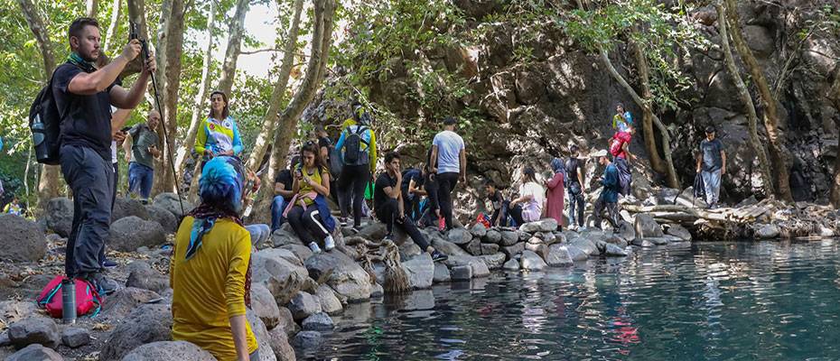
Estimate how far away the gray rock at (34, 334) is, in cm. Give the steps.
Endpoints: (7, 333), (60, 332)
Real size: about 32.1 cm
Size in the image = sqrt((60 - 7)^2 + (333 - 332)^2) = 53 px
Focal length: about 740 px
Depth = focal length * real size / size in the image = 740 * 32.1 / 53 = 448.2 cm
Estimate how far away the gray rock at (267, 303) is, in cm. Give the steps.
Endpoints: (251, 287), (279, 323)
Real size: about 36.0 cm
Size in the image = sqrt((279 - 251)^2 + (323 - 287)^2) = 46 px
Depth = focal length * real size / size in the image = 740 * 36.0 / 46 = 579.1 cm
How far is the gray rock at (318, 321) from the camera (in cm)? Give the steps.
Endpoints: (301, 325), (334, 322)
Real size: about 32.7 cm
Size in the image = sqrt((334 - 301)^2 + (325 - 322)^2) = 33 px
Depth = focal length * real size / size in the image = 740 * 32.7 / 33 = 733.3 cm
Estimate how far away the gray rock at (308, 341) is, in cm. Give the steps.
Endpoints: (292, 339), (323, 339)
Real size: about 27.6 cm
Size in the image = 323 - 292 = 31 px
Depth = focal length * real size / size in the image = 740 * 27.6 / 31 = 658.8 cm
